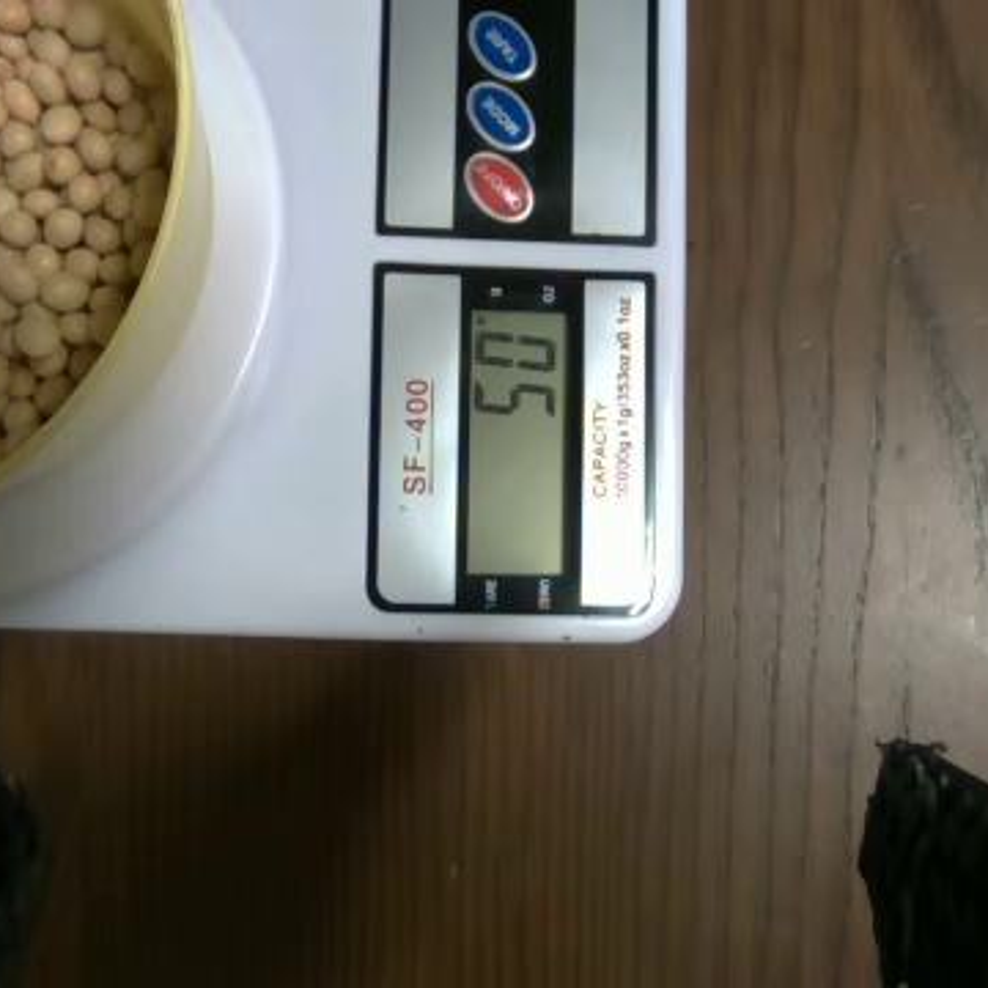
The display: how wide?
18 mm
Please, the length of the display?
51 mm
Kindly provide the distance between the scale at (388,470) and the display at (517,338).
36 mm
